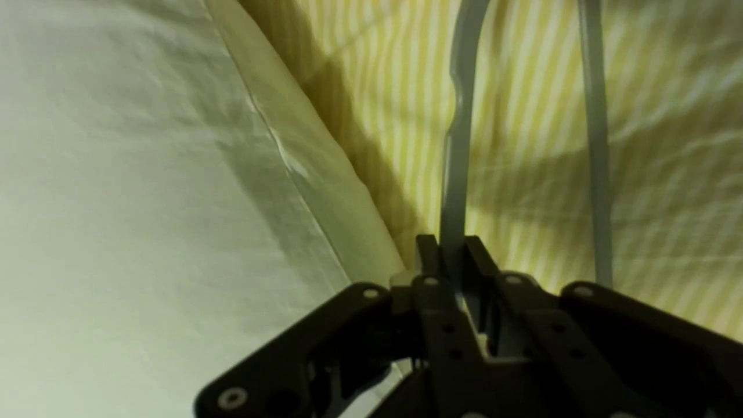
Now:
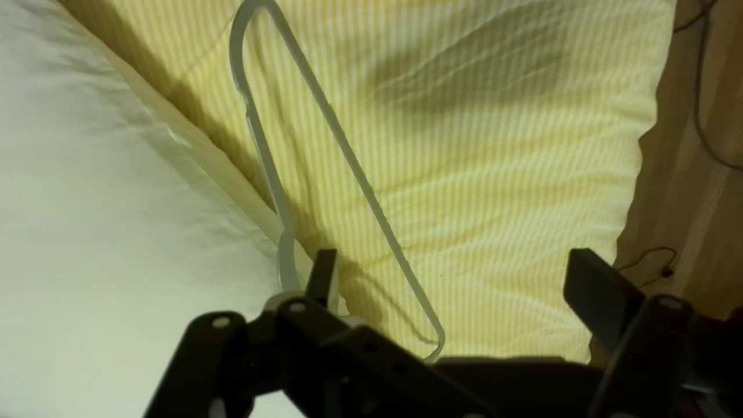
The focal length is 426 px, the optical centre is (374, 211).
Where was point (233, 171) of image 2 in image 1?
[370, 225]
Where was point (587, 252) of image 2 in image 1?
on the gripper
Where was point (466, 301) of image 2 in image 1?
out of view
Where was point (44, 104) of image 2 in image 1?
[58, 59]
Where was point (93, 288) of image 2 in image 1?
[81, 392]
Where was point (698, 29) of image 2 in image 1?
out of view
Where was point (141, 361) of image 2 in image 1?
out of view
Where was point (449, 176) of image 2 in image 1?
out of view
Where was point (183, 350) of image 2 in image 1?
on the gripper
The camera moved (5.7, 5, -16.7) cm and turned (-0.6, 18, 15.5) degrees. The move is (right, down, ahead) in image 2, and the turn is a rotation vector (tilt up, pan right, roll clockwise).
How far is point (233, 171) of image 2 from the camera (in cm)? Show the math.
Match in image 1: (370, 225)
Lens distortion: small
Corrected for the turn = (370, 225) rotated by (0.6, -18, -15.5) degrees = (237, 241)
Shift in y = 241 - 171 = 70 px
Pixels from centre = 241 - 211 = 30 px
Depth = (focal length × move down - pixels from centre × move ahead) / shift = (426 × 5 - 30 × (-16.7)) / 70 = (2130 - (-501)) / 70 = 2631 / 70 = 37.6 cm
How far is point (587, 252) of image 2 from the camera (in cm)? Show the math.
Match in image 1: it moves with the camera, so can't triangulate
Estimated depth ≈ 14.9 cm
